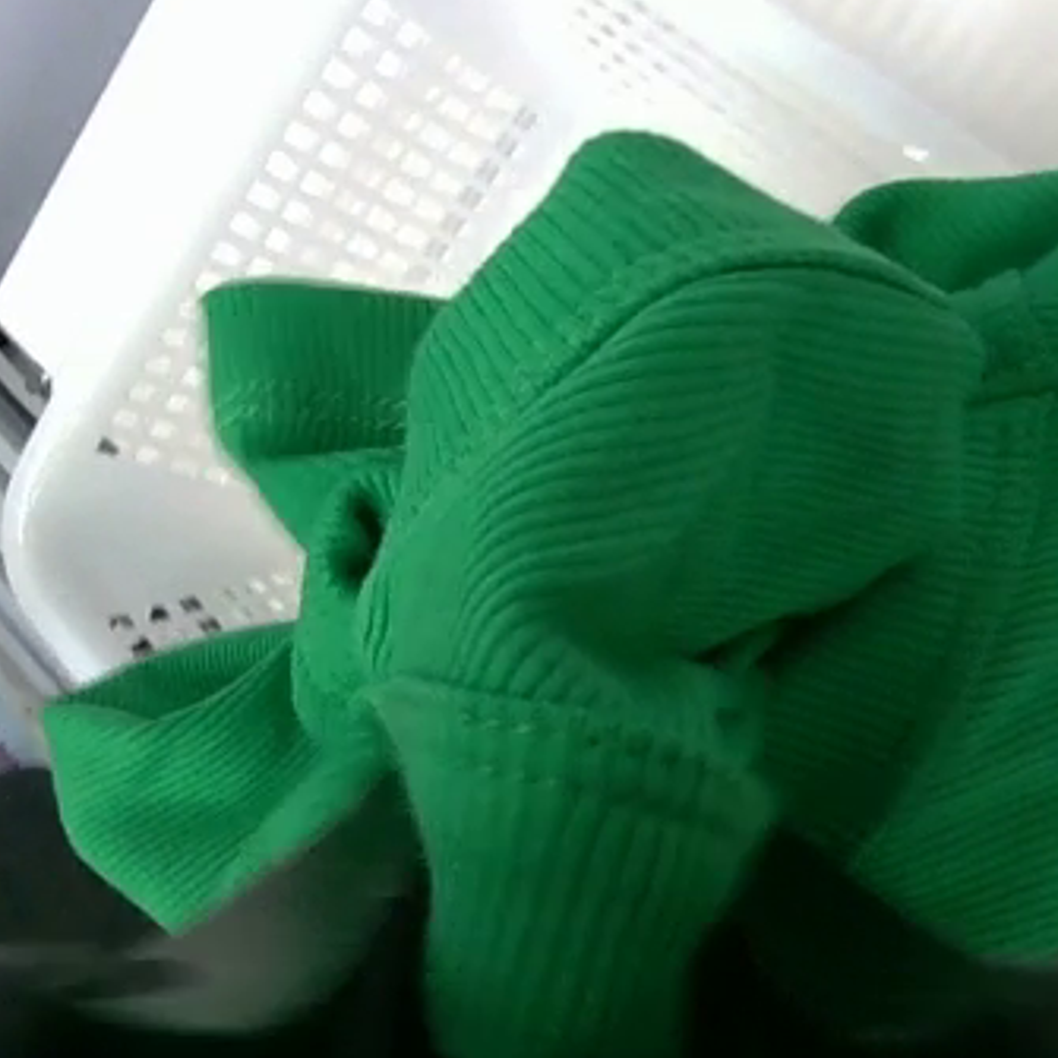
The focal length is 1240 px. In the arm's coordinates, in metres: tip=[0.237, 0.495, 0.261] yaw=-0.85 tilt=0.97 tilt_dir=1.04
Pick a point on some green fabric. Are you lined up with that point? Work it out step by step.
Green fabric: at (816, 604)
Spot straight below the gripper: (920, 665)
Error right in the image ~ 0.037 m, ignoring height (the point only appears left of the landing spot because of the viewpoint)
Error up in the image ~ 0.015 m
Image right, in the arm's axes = (cos(yaw), sin(yaw)) = (cos(-0.85), sin(-0.85)) = (0.660, -0.751)
Image up, in the arm's axes = (-sin(yaw), cos(yaw)) = (0.751, 0.660)
Move = error right * image right + error up * image up = 0.037 * (0.660, -0.751) + 0.015 * (0.751, 0.660) = (0.036, -0.018) m
Goal = tip + move = (0.237, 0.495) + (0.036, -0.018) = (0.273, 0.477) m
Distance to move = sqrt(0.036**2 + (-0.018)**2) = 0.040 m
Lined up (within 0.02 m)? 0.040 >= 0.02, so no
